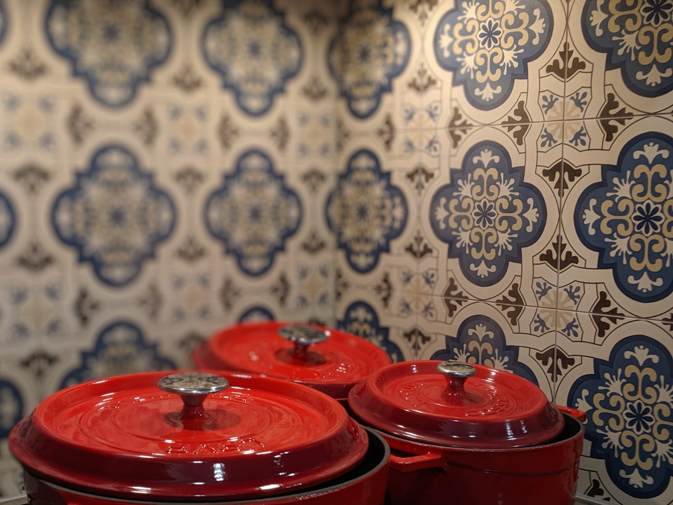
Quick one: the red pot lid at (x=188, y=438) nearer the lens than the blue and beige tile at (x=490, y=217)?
yep
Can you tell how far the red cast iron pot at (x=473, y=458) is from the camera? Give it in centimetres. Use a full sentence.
The z-distance from the camera to the red cast iron pot at (x=473, y=458) is 87.4 cm.
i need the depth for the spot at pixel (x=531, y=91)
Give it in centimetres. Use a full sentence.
From the lens, the spot at pixel (x=531, y=91) is about 106.4 cm away.
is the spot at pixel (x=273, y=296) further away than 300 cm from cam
nope
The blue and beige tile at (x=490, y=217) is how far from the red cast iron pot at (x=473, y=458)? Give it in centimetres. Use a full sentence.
The estimated distance from the blue and beige tile at (x=490, y=217) to the red cast iron pot at (x=473, y=458) is 34.1 cm.
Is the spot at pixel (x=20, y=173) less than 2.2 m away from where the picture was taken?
yep
